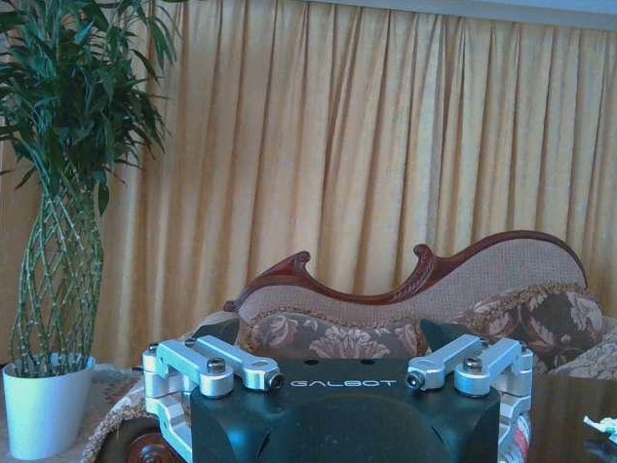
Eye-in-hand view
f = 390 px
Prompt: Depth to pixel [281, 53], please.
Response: 7.6 feet

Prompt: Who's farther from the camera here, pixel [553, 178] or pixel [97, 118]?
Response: pixel [553, 178]

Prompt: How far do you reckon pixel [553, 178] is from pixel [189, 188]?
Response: 7.3 feet

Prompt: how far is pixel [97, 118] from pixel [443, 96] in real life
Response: 6.1 feet

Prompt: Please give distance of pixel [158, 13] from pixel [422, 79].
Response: 5.3 feet

